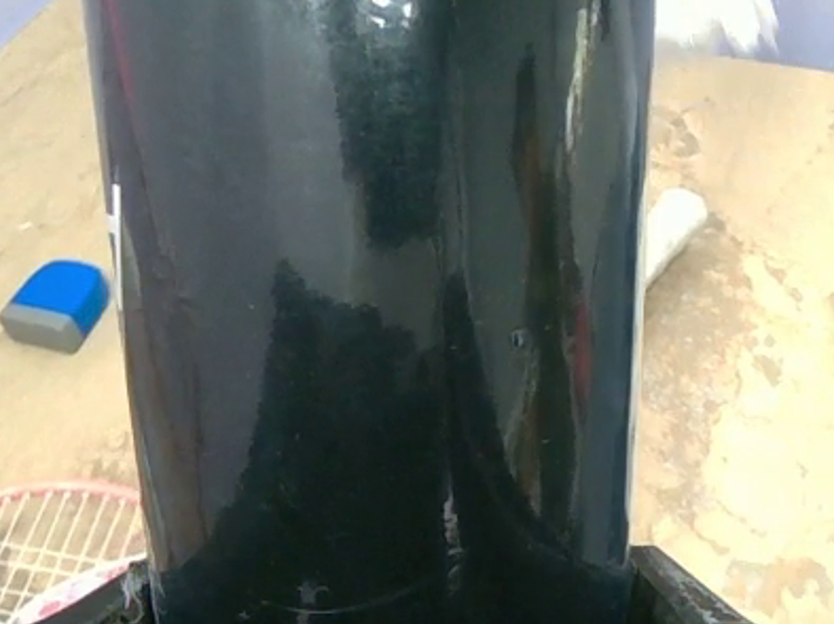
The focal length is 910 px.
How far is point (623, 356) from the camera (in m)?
0.11
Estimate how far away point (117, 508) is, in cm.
44.7
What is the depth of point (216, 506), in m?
0.10
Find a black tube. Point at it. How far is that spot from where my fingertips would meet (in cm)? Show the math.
Where the fingertips would meet: at (423, 569), depth ≈ 14.8 cm
Black tube: at (373, 56), depth ≈ 8.2 cm
Forward = object depth - fingertip depth = 8.2 - 14.8 = -6.6 cm
Right of the fingertips ≈ -0.1 cm
Down from the fingertips ≈ -5.7 cm
Total distance = √(forward² + right² + down²) = √((-6.6)² + (-0.1)² + (-5.7)²) = 8.7 cm
